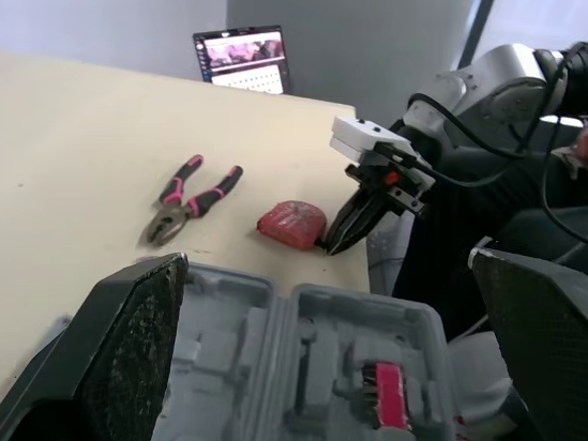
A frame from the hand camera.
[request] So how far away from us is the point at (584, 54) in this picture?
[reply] The depth is 34.3 centimeters.
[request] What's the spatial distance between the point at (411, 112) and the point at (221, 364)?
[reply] My estimate is 27.1 centimeters.
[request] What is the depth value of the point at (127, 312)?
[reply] Roughly 6.8 centimeters from the viewpoint.
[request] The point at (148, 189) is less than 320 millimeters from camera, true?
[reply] No
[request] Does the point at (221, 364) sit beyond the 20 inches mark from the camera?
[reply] No
